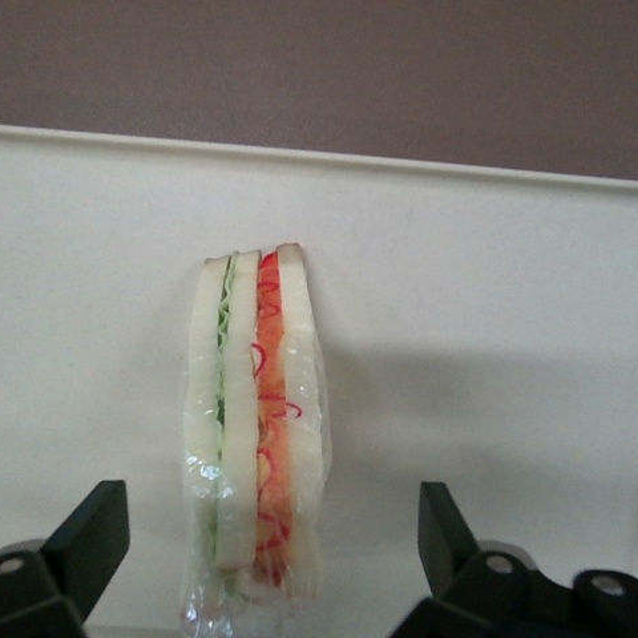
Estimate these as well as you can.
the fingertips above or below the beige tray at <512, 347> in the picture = below
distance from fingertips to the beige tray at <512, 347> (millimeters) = 140
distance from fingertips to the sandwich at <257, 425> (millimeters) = 23
